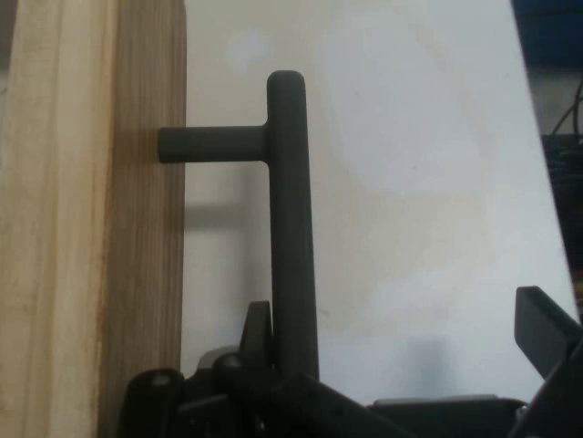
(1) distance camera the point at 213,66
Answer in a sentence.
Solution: The point at 213,66 appears at a camera distance of 11.4 inches.
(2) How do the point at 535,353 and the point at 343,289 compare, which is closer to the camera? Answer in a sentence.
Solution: From the camera's viewpoint, the closer of the point at 535,353 and the point at 343,289 is the point at 535,353.
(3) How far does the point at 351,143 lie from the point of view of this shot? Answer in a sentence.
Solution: In camera coordinates, the point at 351,143 has a depth of 10.9 inches.
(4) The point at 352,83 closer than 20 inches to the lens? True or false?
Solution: true
